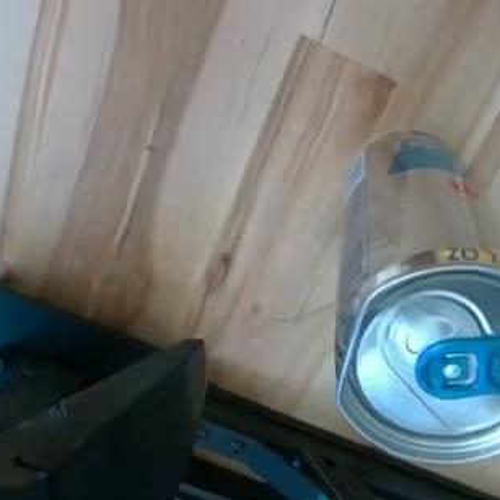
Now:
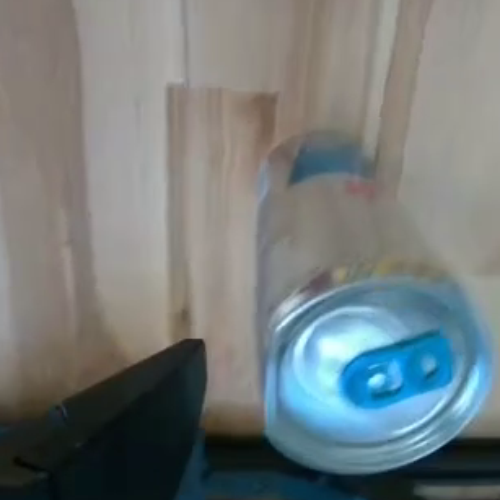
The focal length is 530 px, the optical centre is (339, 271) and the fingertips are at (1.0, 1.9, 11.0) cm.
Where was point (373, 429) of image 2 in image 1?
[433, 419]
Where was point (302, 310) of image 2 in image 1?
[401, 280]
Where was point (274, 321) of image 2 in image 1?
[368, 286]
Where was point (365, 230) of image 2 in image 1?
[470, 226]
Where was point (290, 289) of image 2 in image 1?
[390, 252]
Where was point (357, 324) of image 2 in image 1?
[449, 309]
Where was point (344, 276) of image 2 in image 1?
[448, 257]
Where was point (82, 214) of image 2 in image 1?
[174, 124]
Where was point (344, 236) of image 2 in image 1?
[449, 224]
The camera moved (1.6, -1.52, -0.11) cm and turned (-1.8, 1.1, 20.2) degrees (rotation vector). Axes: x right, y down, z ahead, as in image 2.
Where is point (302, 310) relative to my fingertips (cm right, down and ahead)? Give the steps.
In image 1: (401, 280)
Lens distortion: small
With the camera's turn undone = (401, 280) rotated by (1.8, -1.1, -20.2) degrees = (387, 244)
Disparity in x = 387 - 302 = 85 px
Pixels from centre = 387 - 339 = 48 px
Depth = (focal length * move right - pixels from centre * move ahead) / disparity = (530 * 1.6 - 48 * (-0.11)) / 85 = (848 - (-5.28)) / 85 = 853.28 / 85 = 10.0 cm
Right of the camera = (x - centre x) * depth / focal length = (302 - 339) * 10.0 / 530 = -0.7 cm
Down from the camera = (y - centre y) * depth / focal length = (310 - 271) * 10.0 / 530 = 0.7 cm
Offset = (right, down, depth) - fingertips = (-0.7, 0.7, 10.0) - (1.0, 1.9, 11.0) = (-1.7, -1.2, -1.0) cm
Would closing now pinch that exact spot? maybe
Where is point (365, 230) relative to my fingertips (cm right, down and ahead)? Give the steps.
In image 1: (470, 226)
Lens distortion: small
With the camera's turn undone = (470, 226) rotated by (1.8, -1.1, -20.2) degrees = (434, 169)
Disparity in x = 434 - 365 = 69 px
Pixels from centre = 434 - 339 = 95 px
Depth = (focal length * move right - pixels from centre * move ahead) / disparity = (530 * 1.6 - 95 * (-0.11)) / 69 = (848 - (-10.45)) / 69 = 858.45 / 69 = 12.4 cm
Right of the camera = (x - centre x) * depth / focal length = (365 - 339) * 12.4 / 530 = 0.6 cm
Down from the camera = (y - centre y) * depth / focal length = (230 - 271) * 12.4 / 530 = -1.0 cm
Offset = (right, down, depth) - fingertips = (0.6, -1.0, 12.4) - (1.0, 1.9, 11.0) = (-0.4, -2.9, 1.4) cm
Would closing now pinch that exact spot? no
